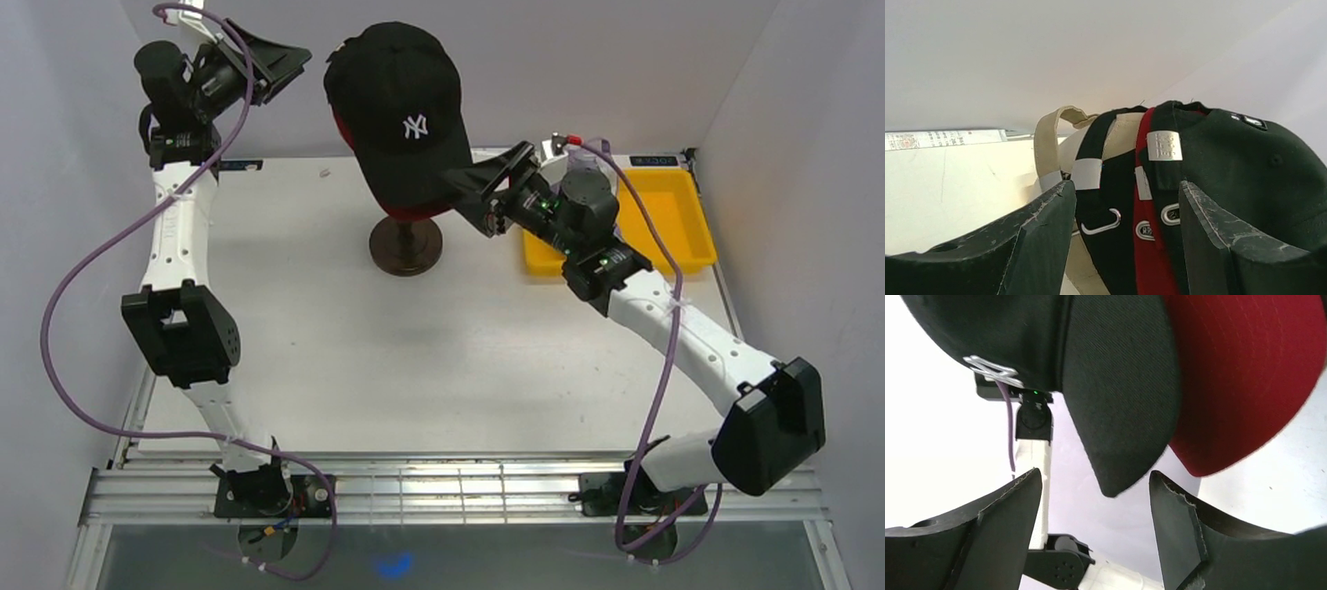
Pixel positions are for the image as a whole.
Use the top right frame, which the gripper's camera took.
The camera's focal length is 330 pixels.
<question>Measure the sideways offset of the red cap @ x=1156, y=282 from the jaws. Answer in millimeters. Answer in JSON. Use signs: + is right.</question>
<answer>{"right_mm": 17}</answer>
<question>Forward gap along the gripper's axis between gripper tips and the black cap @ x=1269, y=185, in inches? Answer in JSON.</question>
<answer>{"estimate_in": 1.4}</answer>
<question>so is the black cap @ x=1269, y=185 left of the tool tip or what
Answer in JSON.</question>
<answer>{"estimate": false}</answer>
